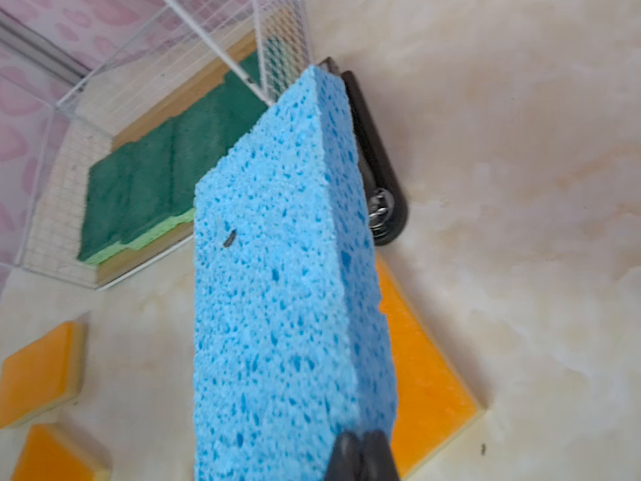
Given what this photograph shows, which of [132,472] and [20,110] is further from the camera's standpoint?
[20,110]

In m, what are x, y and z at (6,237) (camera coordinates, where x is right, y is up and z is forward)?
(-0.475, 0.007, 0.723)

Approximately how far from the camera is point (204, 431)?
14.0cm

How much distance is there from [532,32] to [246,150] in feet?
0.82

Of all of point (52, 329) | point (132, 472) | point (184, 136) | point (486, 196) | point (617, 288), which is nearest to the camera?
point (617, 288)

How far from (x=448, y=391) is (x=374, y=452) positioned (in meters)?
0.17

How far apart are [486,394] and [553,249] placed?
0.09 m

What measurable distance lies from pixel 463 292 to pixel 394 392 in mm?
180

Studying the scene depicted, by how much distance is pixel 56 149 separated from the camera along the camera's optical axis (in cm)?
75.5

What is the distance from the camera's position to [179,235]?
1.429 ft

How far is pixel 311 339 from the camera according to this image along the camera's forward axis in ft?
0.36

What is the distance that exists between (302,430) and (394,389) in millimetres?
23

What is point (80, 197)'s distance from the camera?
0.60 metres

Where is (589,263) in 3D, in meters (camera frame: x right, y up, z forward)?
(0.149, -0.012, 0.233)

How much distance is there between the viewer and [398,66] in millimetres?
355

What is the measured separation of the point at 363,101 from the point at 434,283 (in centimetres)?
15.7

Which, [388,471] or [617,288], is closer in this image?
[388,471]

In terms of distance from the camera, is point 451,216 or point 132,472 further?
point 132,472

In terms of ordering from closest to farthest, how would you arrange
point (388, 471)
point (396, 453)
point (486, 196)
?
point (388, 471), point (396, 453), point (486, 196)

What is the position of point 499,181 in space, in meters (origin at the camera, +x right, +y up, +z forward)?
(0.117, 0.036, 0.275)

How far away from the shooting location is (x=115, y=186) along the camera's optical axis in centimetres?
48.8

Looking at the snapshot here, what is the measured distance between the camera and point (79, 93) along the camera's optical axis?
764 millimetres

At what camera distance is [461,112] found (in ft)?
1.01
